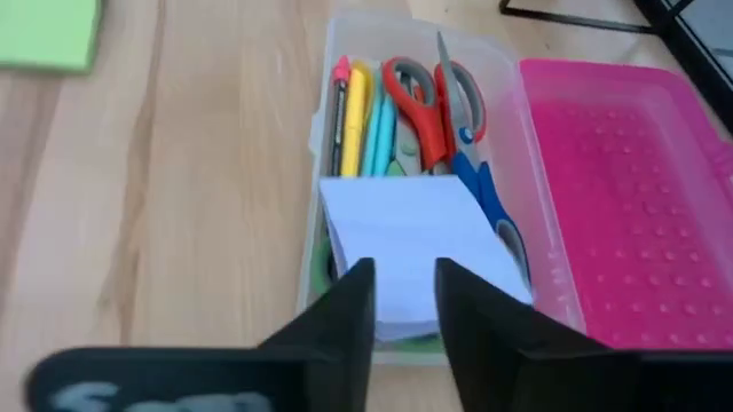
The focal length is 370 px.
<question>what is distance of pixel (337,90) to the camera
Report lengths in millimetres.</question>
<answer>240 mm</answer>
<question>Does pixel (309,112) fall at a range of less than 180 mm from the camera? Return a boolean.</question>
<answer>false</answer>
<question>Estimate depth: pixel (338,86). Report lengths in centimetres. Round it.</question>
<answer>24 cm</answer>
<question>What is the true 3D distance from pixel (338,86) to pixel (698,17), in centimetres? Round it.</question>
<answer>42 cm</answer>
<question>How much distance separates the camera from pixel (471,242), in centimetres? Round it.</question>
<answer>16 cm</answer>
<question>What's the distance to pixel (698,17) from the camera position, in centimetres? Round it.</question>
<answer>39 cm</answer>
